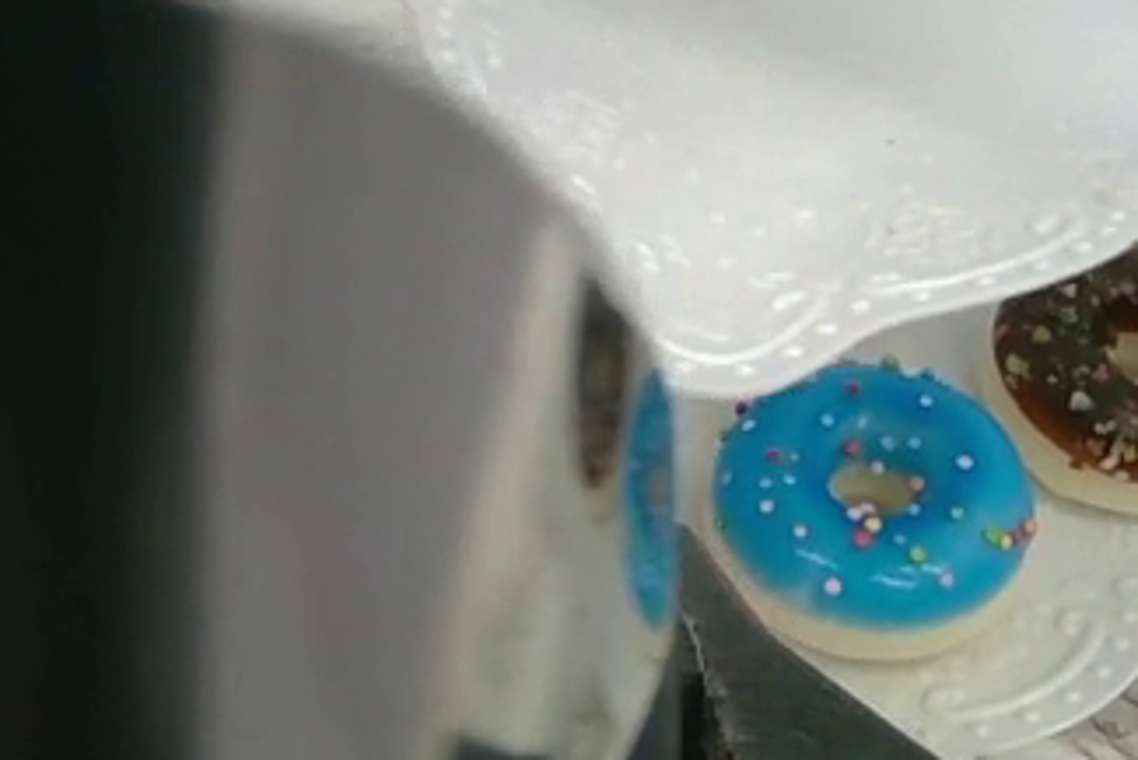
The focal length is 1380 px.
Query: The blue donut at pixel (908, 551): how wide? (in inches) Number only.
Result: 2.6
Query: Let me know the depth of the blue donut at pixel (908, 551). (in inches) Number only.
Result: 10.8
